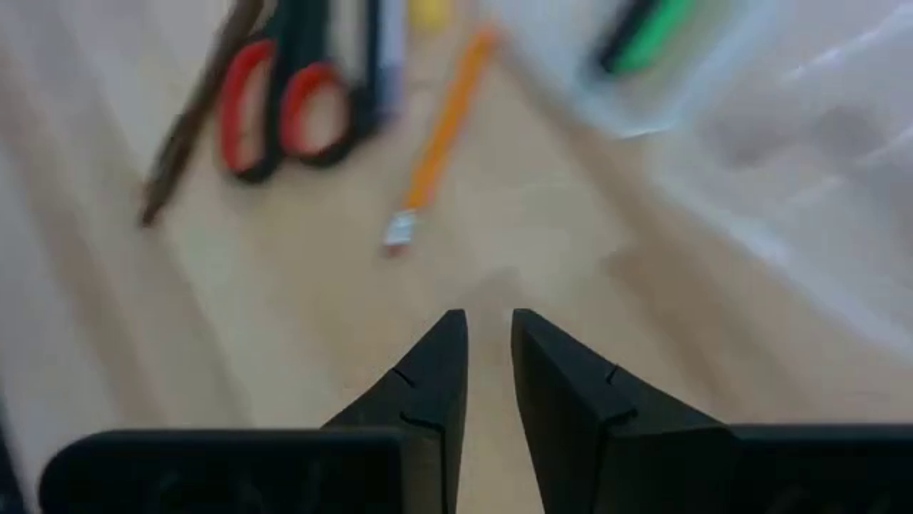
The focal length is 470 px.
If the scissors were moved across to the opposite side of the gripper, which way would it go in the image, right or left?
right
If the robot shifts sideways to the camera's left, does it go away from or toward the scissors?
toward
